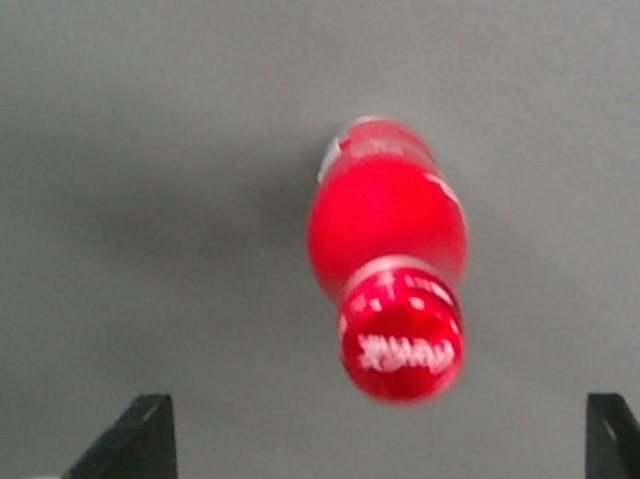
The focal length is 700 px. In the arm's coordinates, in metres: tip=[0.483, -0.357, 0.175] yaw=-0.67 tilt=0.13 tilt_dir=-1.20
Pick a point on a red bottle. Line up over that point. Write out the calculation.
Red bottle: pixel (385, 227)
Spot straight below the gripper: (369, 374)
Offset right in the picture: about 0.007 m
Offset up in the picture: about 0.026 m
Picture right, in the arm's axes = (cos(yaw), sin(yaw)) = (cos(-0.67), sin(-0.67)) = (0.784, -0.621)
Picture up, in the arm's axes = (-sin(yaw), cos(yaw)) = (0.621, 0.784)
Move = offset right * picture right + offset up * picture up = 0.007 * (0.784, -0.621) + 0.026 * (0.621, 0.784) = (0.022, 0.016) m
Goal = tip + move = (0.483, -0.357) + (0.022, 0.016) = (0.505, -0.341) m
Length of the move = sqrt(0.022^2 + 0.016^2) = 0.027 m
Lined up already (within 0.02 m)? 0.027 >= 0.02, so no
